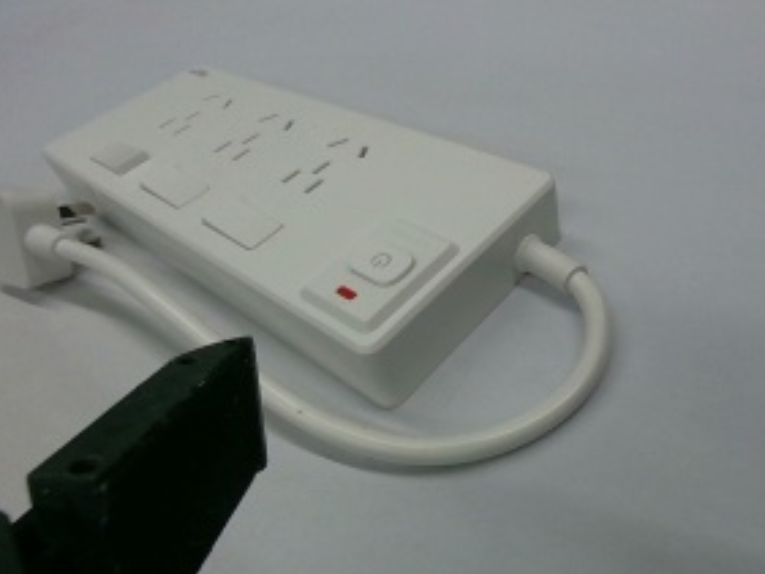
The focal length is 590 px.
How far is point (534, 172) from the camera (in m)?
0.189
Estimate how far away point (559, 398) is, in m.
0.155
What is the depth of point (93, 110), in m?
0.335
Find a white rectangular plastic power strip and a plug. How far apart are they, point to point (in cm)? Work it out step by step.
White rectangular plastic power strip: pixel (341, 218), depth ≈ 18.7 cm
Plug: pixel (6, 210), depth ≈ 20.4 cm
Gap in the image plane ≈ 12.1 cm
Depth gap = 20.4 − 18.7 = 1.7 cm
Distance = √(gap in the image plane² + depth gap²) = √(12.1² + 1.7²) = 12.2 cm
